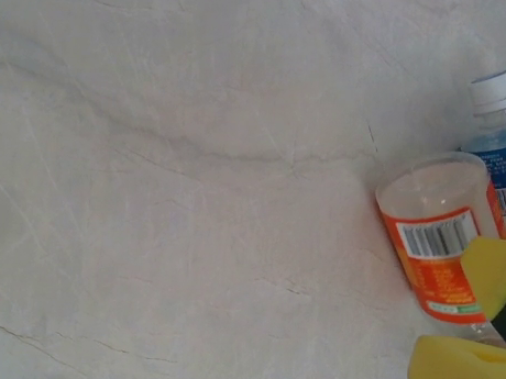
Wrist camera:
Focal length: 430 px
EE-frame delta to the white cap seen at <497, 91>: Right by 8 inches, then up by 0 inches, then forward by 8 inches
